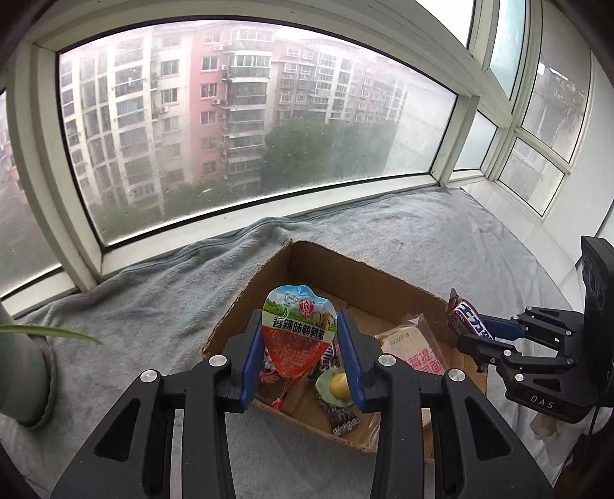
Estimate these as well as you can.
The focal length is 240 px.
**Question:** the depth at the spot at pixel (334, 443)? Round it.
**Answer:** 16 cm

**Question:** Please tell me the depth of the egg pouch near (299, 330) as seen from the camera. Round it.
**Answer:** 10 cm

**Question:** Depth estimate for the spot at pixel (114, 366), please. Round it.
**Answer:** 17 cm

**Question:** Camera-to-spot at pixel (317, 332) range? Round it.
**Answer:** 10 cm

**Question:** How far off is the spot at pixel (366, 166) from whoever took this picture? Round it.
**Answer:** 46 cm

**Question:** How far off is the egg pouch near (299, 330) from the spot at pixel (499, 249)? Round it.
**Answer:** 61 cm

